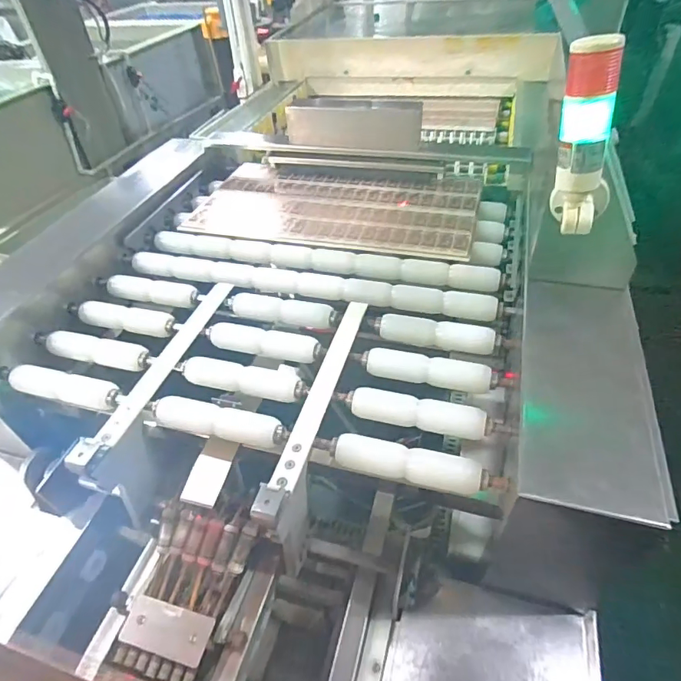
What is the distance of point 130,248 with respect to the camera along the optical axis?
95.9 cm

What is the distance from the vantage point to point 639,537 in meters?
1.28

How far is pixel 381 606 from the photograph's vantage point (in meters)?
0.64

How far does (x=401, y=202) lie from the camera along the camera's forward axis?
1.02 metres

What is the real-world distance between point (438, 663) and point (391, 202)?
2.753ft

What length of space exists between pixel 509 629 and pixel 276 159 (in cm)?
109.2

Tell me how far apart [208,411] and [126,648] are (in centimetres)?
32.0

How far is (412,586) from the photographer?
1.980ft

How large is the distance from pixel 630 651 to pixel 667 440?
91.0cm

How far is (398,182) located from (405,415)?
0.65 m

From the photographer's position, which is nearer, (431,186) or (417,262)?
(417,262)

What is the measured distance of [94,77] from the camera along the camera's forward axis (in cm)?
212.8

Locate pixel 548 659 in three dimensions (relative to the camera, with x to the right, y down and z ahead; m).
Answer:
(0.266, 0.408, 0.590)

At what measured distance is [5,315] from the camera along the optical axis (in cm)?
76.8

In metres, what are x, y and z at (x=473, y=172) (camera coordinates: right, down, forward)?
(0.327, -0.413, 1.135)

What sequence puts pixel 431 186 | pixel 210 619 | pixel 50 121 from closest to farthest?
1. pixel 210 619
2. pixel 431 186
3. pixel 50 121

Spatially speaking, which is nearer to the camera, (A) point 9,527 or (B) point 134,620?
(B) point 134,620

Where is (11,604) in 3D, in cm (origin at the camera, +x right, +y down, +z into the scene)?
(-48.6, 39.0, 68.3)

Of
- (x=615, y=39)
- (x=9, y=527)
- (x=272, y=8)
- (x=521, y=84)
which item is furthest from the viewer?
(x=272, y=8)

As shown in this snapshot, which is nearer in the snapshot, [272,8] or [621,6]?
[272,8]

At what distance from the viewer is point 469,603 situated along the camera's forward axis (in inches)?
25.41

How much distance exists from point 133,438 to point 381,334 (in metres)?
0.41

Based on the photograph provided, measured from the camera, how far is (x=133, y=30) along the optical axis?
7.332ft
